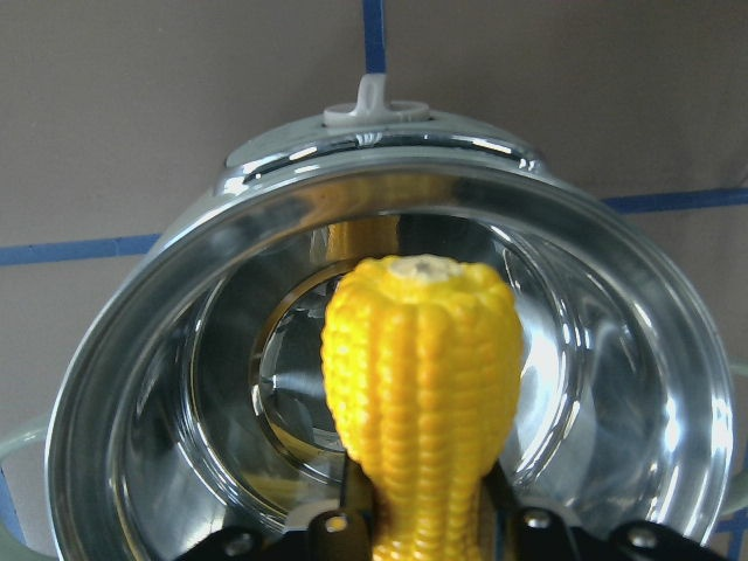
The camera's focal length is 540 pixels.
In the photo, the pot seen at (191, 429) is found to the left of the gripper.
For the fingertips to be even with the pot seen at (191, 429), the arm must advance 0.08 meters.
